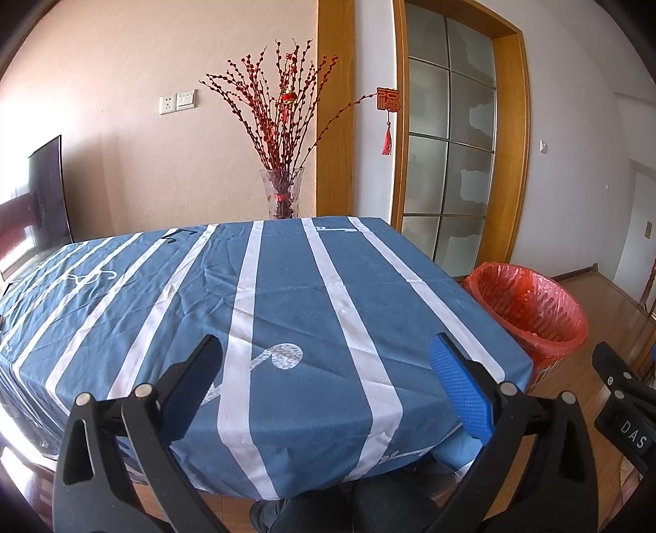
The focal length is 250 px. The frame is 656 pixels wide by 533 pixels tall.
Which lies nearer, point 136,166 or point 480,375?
point 480,375

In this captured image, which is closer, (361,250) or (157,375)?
(157,375)

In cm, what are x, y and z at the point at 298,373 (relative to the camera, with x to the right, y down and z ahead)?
(-2.7, 10.1, 22.7)

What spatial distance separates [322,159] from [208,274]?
0.76m

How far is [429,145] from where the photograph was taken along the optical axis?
1319mm

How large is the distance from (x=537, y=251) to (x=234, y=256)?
7.176ft

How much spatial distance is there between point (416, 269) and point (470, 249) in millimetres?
1627

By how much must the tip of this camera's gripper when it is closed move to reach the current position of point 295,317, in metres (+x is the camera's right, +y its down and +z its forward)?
(-0.038, 0.026, 0.174)

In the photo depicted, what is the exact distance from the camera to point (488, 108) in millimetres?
1238

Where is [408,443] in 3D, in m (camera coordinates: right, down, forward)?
(0.089, 0.189, 0.213)

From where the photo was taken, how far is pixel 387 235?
0.59 metres

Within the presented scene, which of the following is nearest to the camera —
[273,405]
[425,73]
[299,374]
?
[273,405]

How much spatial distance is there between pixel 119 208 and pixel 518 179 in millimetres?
2299

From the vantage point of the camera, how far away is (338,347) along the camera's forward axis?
26.1 cm

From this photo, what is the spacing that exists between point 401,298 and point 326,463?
0.24 meters

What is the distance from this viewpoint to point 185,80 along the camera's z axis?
0.71 meters

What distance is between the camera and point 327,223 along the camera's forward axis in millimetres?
657

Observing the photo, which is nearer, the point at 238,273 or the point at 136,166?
the point at 238,273

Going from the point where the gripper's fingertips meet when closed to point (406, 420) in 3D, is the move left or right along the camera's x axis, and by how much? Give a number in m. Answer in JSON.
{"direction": "right", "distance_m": 0.073}

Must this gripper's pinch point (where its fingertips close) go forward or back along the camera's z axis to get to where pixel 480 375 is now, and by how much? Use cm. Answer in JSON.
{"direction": "back", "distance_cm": 5.7}

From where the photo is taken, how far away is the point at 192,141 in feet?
2.78

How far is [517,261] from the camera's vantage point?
1.52m

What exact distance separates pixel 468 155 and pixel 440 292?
59.60 inches

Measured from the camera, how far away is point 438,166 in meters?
1.39

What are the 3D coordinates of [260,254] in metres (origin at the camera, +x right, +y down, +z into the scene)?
(-0.127, -0.026, 0.474)

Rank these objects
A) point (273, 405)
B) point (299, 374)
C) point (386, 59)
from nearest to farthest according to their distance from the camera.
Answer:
point (273, 405), point (299, 374), point (386, 59)

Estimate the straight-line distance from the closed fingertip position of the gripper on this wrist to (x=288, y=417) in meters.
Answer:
0.11
